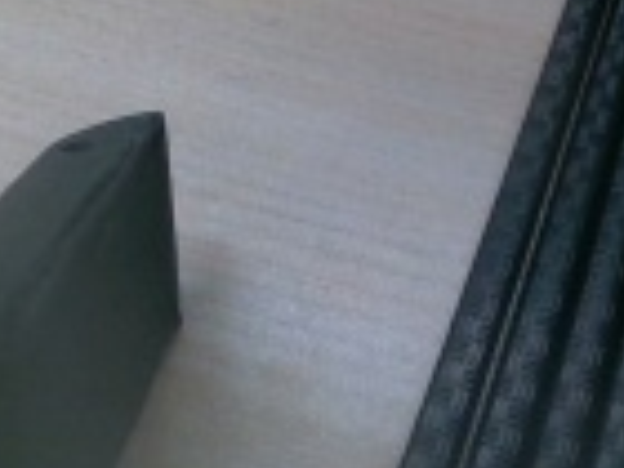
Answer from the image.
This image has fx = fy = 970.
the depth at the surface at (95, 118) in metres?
0.121m
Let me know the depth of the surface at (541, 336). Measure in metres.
0.102m
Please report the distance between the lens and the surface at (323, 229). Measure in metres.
0.111m
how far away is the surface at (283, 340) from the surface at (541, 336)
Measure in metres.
0.027m
